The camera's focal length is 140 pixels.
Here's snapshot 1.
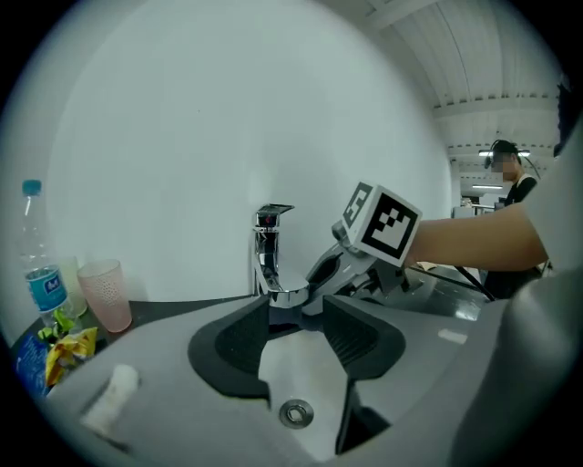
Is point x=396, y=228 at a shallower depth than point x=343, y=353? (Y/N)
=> N.
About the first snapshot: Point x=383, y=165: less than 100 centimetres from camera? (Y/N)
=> Y.
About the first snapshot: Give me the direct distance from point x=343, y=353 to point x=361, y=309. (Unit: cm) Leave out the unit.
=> 3.4
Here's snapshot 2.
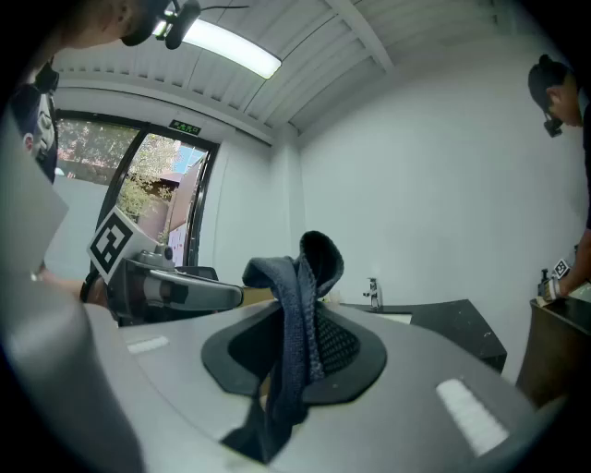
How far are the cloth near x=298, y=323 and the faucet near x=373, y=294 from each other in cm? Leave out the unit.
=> 77.4
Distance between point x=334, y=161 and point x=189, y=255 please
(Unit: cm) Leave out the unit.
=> 153.6
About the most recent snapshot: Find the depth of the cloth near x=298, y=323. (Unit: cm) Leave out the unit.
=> 8.6
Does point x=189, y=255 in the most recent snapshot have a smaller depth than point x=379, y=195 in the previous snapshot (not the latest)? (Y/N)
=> N.
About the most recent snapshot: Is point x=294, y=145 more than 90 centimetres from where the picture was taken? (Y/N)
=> Y.
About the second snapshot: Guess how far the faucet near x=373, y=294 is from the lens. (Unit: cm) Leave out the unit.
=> 67.8
